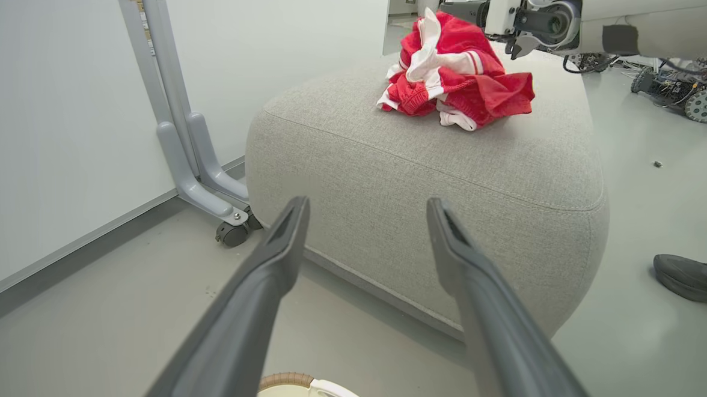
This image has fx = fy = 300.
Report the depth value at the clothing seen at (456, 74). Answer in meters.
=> 0.380 m
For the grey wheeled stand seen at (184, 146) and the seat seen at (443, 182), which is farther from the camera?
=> The grey wheeled stand
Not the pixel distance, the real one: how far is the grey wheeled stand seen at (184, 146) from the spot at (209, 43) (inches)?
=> 9.2 in
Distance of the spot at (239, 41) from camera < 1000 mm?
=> Yes
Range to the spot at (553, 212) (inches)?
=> 12.5 in
